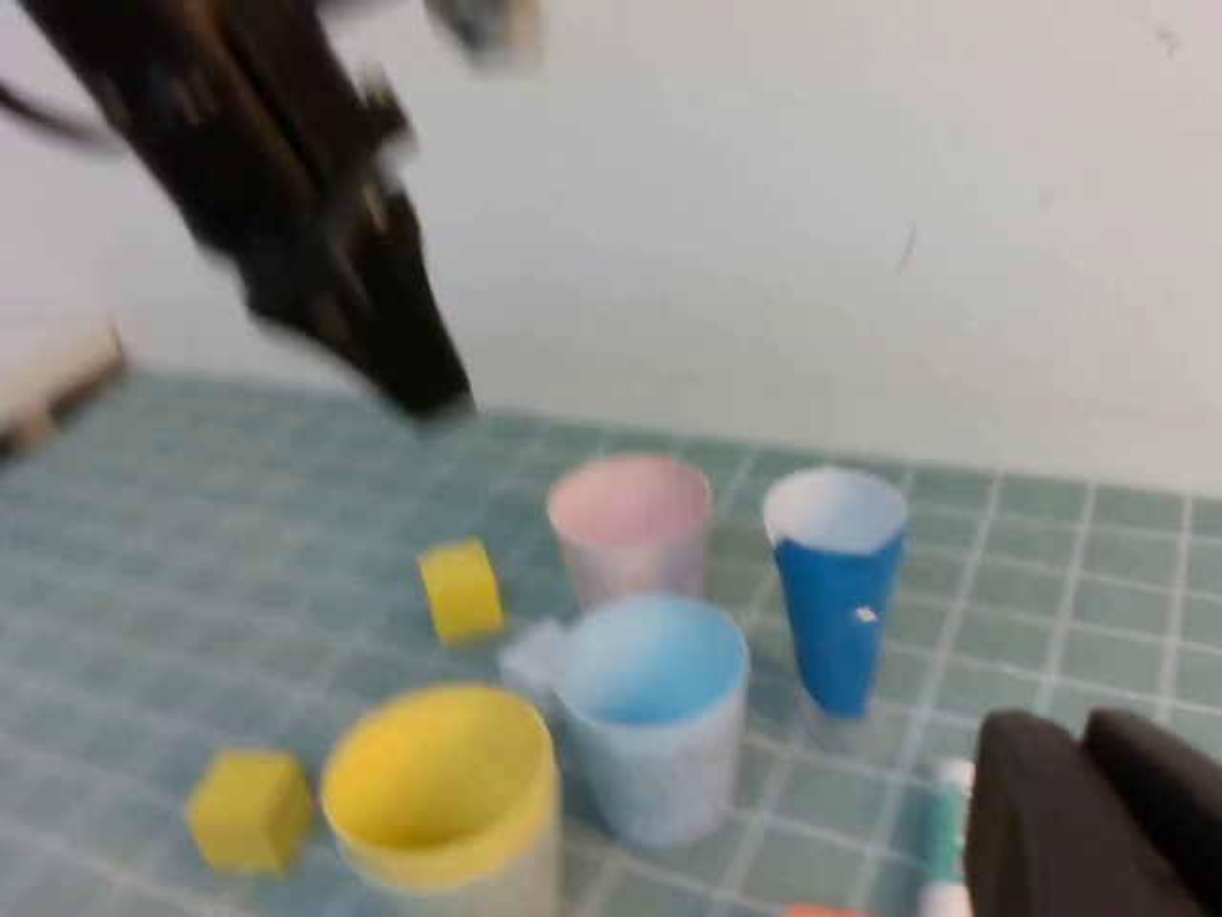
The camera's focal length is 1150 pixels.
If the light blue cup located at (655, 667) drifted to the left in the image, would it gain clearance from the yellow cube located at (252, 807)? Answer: No
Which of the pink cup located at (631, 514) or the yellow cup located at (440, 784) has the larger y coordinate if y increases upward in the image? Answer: The pink cup
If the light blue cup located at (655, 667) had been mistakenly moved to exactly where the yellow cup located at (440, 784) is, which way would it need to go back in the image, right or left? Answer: Right
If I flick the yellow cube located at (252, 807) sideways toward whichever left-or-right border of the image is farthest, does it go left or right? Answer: Right
